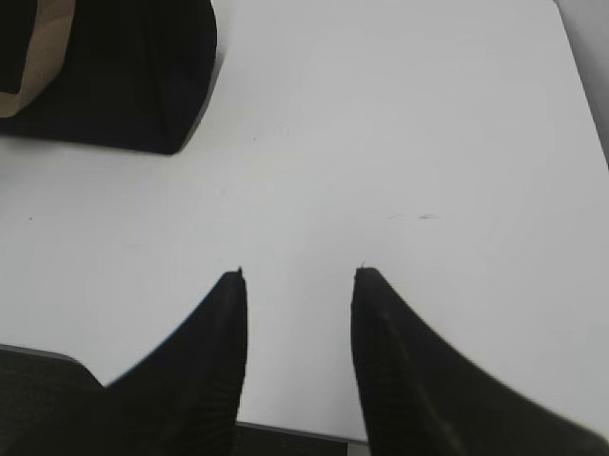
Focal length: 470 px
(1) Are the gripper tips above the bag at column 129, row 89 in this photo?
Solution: No.
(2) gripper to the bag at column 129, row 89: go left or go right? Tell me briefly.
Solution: Hmm, left.
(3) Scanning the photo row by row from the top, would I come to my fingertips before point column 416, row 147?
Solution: No.
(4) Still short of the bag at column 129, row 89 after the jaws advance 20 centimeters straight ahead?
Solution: yes
